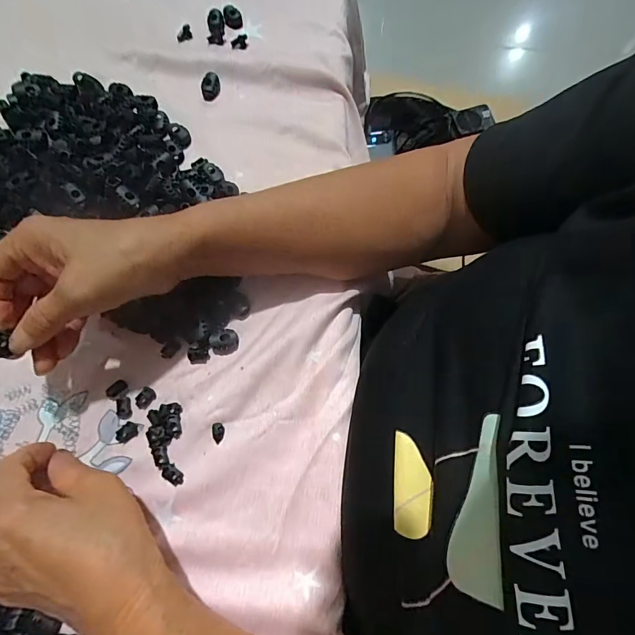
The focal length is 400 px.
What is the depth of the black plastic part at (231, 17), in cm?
42.2
